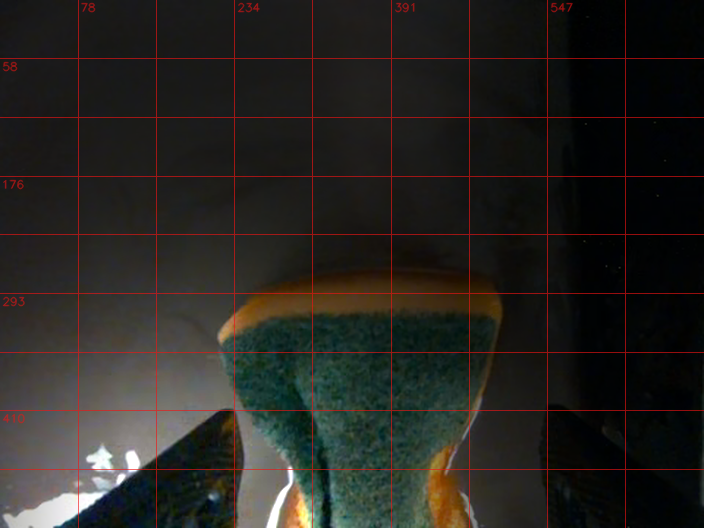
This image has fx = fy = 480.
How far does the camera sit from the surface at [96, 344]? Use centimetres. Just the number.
12.6
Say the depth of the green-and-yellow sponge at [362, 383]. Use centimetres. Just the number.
9.7
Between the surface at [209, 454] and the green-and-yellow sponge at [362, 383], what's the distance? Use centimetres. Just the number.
3.1
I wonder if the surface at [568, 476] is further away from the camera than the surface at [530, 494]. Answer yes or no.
no
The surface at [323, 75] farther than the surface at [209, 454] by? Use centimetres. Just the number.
2.4
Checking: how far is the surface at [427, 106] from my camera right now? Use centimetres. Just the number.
10.3
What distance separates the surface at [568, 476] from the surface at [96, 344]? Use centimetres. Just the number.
11.3
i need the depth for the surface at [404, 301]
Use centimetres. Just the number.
9.6
